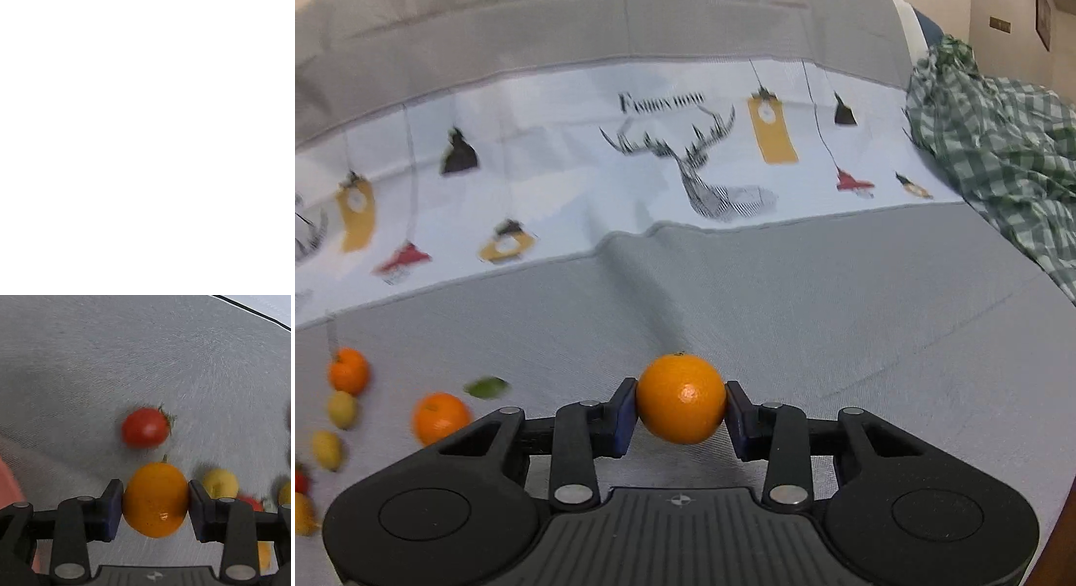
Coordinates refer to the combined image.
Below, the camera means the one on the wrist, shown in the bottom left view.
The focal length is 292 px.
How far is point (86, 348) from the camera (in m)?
0.231
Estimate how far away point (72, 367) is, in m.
0.224
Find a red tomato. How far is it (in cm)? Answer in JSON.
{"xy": [146, 427], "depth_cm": 20.2}
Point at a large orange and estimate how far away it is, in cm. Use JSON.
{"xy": [156, 498], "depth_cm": 13.1}
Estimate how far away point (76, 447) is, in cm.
20.6
